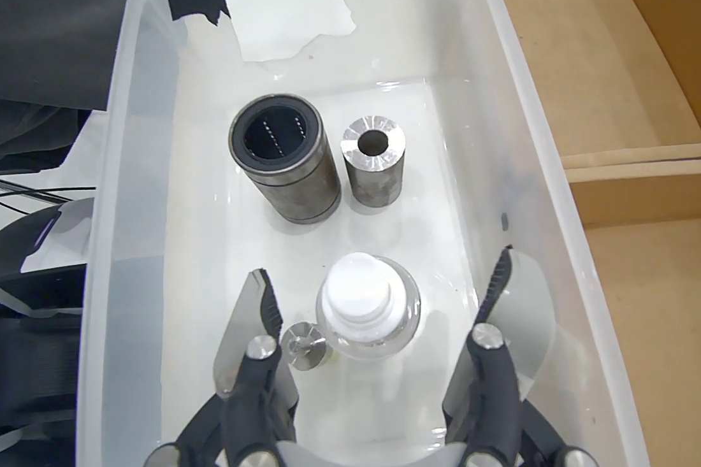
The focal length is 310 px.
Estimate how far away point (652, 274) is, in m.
0.21
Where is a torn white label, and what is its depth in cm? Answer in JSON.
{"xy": [287, 13], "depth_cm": 18.7}
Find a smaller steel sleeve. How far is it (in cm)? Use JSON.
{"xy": [374, 162], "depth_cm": 17.7}
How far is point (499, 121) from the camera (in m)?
0.15
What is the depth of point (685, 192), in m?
0.17
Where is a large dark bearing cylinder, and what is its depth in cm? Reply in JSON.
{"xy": [287, 160], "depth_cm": 15.9}
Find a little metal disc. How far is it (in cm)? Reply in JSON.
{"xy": [304, 346], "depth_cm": 17.1}
